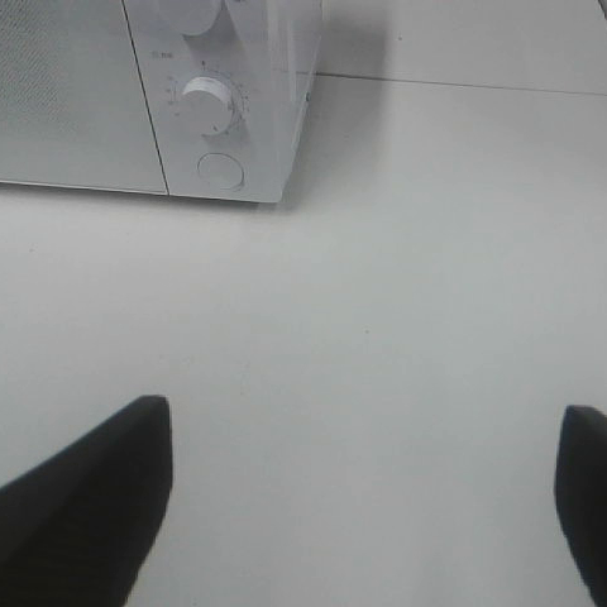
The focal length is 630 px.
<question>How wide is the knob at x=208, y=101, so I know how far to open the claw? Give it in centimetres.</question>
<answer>approximately 3.5 cm</answer>
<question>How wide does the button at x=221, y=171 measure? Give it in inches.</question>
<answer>approximately 1.4 in</answer>
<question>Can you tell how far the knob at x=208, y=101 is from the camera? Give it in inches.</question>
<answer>approximately 17.2 in</answer>
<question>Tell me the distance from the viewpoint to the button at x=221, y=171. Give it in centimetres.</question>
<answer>approximately 49.7 cm</answer>
